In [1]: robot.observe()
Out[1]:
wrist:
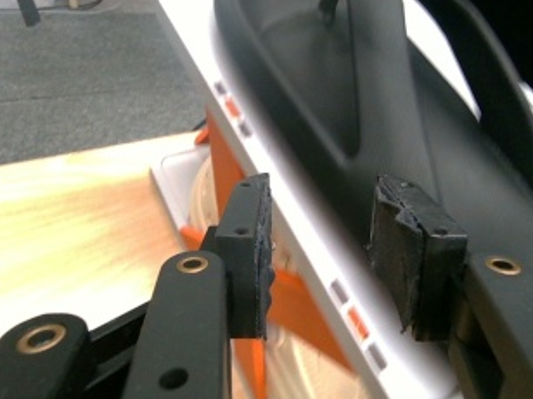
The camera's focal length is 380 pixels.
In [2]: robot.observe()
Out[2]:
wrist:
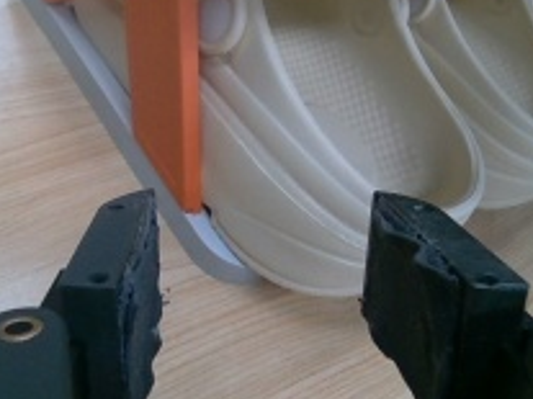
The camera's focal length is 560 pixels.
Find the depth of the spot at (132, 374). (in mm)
80 mm

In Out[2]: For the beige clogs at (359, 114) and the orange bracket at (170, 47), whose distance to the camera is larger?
the beige clogs

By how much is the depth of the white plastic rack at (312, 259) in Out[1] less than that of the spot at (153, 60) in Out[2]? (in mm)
37 mm

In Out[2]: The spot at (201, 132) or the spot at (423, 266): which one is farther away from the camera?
the spot at (201, 132)

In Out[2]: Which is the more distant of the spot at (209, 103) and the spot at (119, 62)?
the spot at (119, 62)

